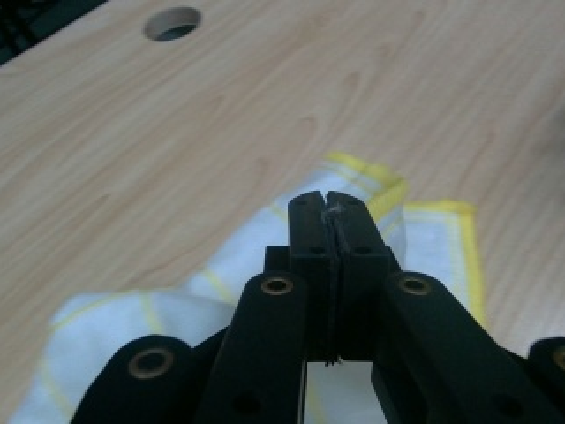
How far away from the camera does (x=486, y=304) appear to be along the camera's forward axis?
165 mm

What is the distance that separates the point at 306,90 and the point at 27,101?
0.208 m

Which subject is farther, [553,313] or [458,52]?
[458,52]

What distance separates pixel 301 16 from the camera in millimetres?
298

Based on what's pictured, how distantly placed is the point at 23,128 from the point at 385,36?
0.264 meters

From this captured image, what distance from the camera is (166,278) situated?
19.1 cm

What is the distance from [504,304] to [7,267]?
24.8 centimetres

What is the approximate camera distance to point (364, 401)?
0.142 m

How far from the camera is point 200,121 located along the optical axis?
24.9 centimetres

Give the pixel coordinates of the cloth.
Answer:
(179,310)

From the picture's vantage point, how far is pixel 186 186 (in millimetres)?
221

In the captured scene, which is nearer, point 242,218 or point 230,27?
point 242,218

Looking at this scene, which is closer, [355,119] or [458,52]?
[355,119]

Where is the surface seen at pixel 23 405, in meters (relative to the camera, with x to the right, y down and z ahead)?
(-0.107, 0.080, 0.157)

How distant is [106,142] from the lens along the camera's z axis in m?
0.249

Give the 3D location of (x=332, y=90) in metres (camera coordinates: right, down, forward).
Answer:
(0.033, -0.079, 0.249)

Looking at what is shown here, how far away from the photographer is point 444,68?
0.814ft

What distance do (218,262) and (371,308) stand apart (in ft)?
0.368
